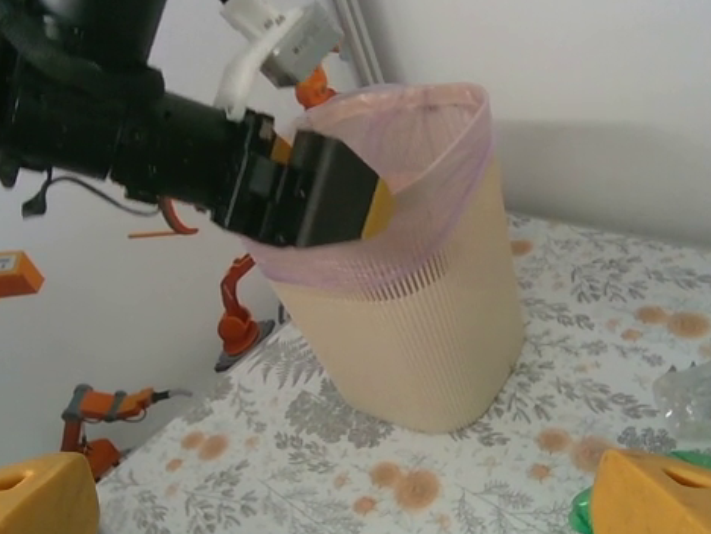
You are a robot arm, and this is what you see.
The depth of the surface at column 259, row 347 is 89.1 centimeters.
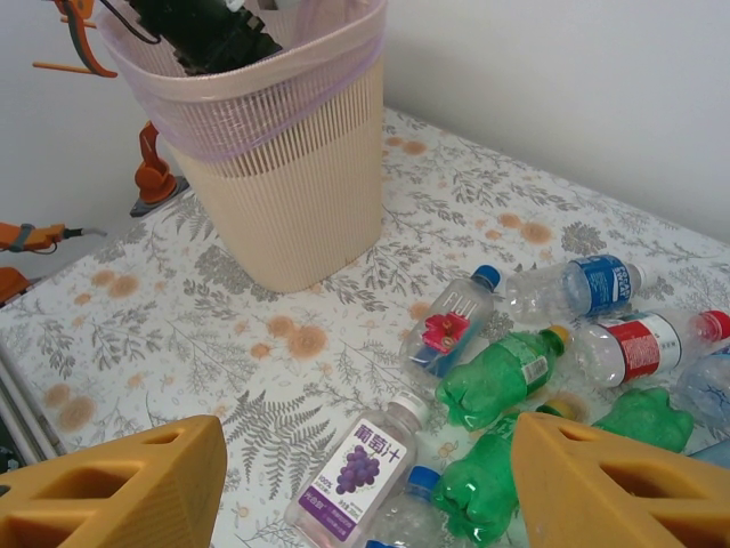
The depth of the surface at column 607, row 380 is 42.1 centimeters.
